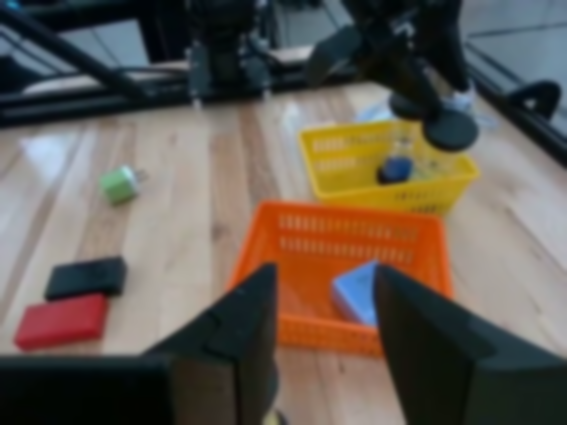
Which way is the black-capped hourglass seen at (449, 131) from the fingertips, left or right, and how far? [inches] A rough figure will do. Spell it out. Five inches right.
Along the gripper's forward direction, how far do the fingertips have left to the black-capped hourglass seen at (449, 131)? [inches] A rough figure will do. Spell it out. Nine inches.
